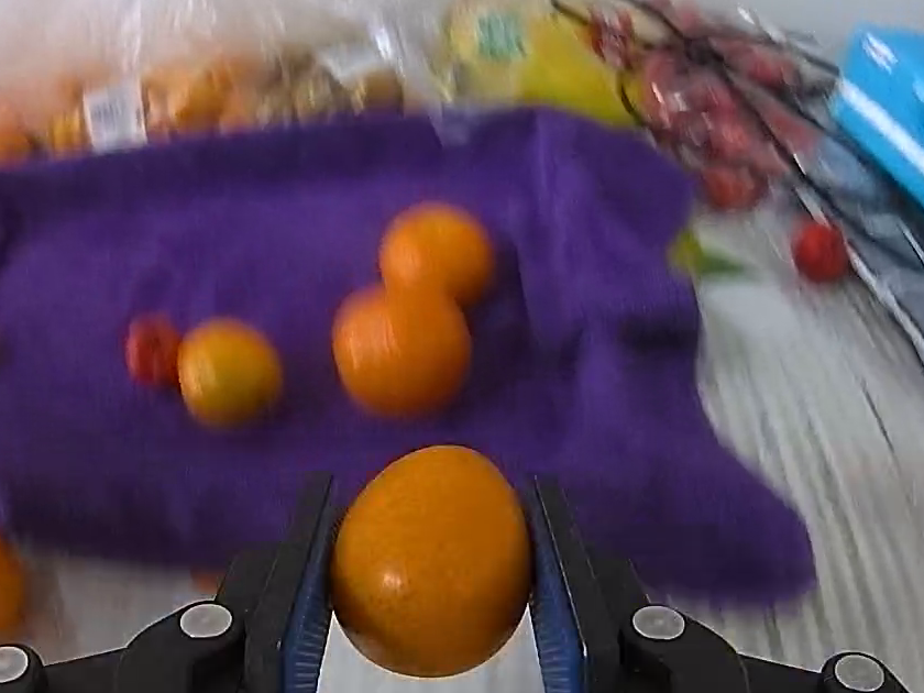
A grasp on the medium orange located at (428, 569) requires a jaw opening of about twenty-nine millimetres.
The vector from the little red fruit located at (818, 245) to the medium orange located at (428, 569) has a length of two hundred thirty-four millimetres.
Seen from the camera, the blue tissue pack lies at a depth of two hundred fifty-three millimetres.
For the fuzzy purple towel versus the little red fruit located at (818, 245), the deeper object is the fuzzy purple towel.
